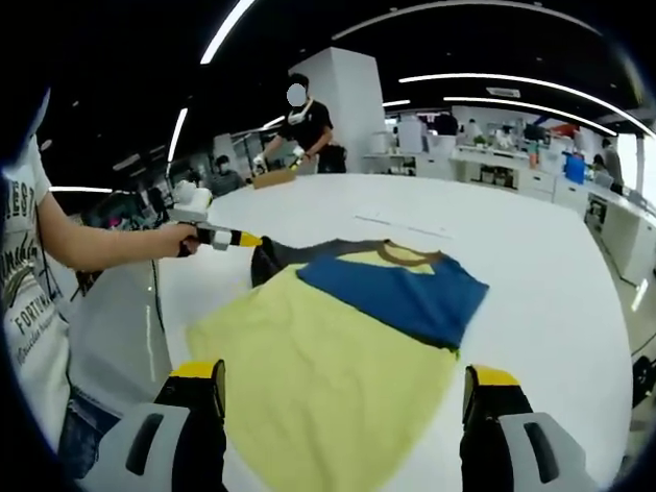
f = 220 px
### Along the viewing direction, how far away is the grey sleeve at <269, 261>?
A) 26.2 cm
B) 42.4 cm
B) 42.4 cm

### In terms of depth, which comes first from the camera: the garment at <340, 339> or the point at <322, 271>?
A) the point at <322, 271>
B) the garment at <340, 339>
B) the garment at <340, 339>

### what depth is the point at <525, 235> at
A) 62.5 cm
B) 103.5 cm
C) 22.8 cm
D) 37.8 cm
D) 37.8 cm

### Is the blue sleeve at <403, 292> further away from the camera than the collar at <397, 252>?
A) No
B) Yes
A) No

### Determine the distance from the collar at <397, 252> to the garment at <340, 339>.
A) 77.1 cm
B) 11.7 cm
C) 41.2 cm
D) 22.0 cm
D) 22.0 cm

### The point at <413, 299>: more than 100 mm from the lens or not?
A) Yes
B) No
A) Yes

